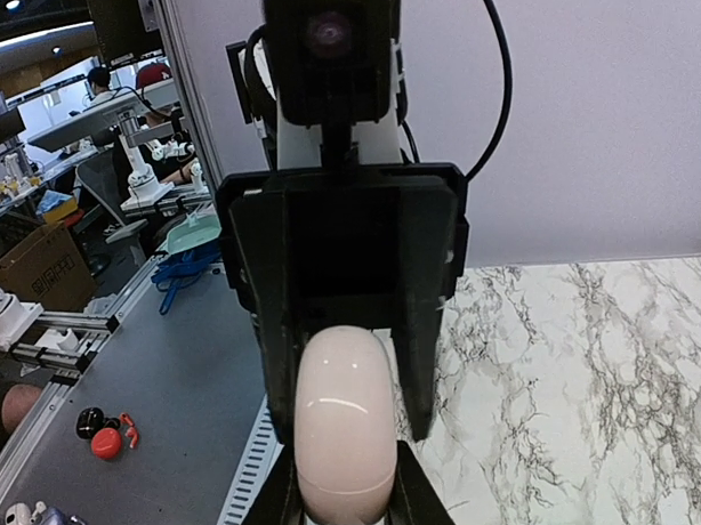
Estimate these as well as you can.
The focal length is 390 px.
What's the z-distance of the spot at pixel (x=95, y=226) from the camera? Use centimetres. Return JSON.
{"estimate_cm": 316}
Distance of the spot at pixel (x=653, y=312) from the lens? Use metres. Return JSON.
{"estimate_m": 0.48}
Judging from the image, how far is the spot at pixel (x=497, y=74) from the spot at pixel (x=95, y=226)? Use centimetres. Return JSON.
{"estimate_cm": 372}
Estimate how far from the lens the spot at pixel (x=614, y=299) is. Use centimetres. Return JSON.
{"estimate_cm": 52}
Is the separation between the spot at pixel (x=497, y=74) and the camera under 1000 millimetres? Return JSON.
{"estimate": true}
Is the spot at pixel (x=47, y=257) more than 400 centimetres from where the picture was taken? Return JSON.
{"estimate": false}
